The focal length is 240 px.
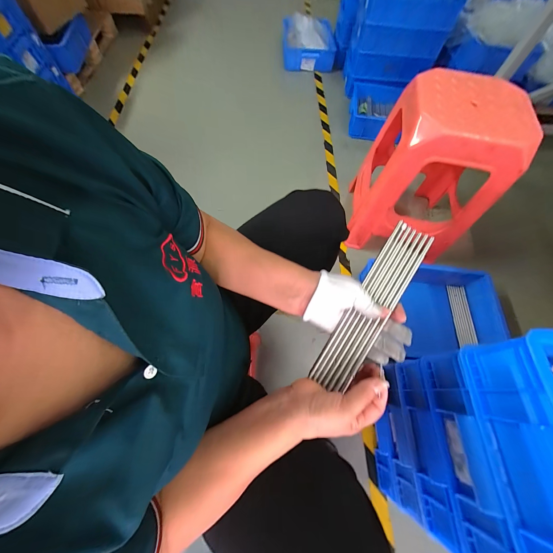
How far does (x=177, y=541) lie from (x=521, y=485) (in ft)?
1.300

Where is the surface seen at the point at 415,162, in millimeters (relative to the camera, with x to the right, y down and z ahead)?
(356, -292, 602)

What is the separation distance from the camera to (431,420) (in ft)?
1.412

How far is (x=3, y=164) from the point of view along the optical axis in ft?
0.402

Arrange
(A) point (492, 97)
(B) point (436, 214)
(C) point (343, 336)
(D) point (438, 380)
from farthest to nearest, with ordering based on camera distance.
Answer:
(B) point (436, 214) → (A) point (492, 97) → (D) point (438, 380) → (C) point (343, 336)

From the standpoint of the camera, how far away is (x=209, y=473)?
0.876 feet

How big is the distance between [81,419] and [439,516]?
1.885 feet

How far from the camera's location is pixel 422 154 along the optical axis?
57.9cm

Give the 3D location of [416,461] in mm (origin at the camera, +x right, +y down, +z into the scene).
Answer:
(278, 367, 467)

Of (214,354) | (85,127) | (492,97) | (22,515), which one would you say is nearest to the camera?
(22,515)

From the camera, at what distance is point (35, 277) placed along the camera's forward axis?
0.396ft

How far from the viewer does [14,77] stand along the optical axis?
0.129 m

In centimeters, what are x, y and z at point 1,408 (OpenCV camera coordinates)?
(-13.7, 6.6, 11.8)

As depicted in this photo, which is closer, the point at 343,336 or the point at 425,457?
the point at 343,336

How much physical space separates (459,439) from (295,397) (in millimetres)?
292

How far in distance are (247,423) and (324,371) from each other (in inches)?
4.69

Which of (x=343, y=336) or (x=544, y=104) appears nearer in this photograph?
(x=343, y=336)

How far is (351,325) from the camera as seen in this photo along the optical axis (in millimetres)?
327

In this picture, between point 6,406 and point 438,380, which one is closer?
point 6,406

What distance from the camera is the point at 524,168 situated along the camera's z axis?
0.554m

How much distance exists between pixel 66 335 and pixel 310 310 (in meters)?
0.238

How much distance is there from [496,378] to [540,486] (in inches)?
4.33

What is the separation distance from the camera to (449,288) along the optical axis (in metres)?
0.837
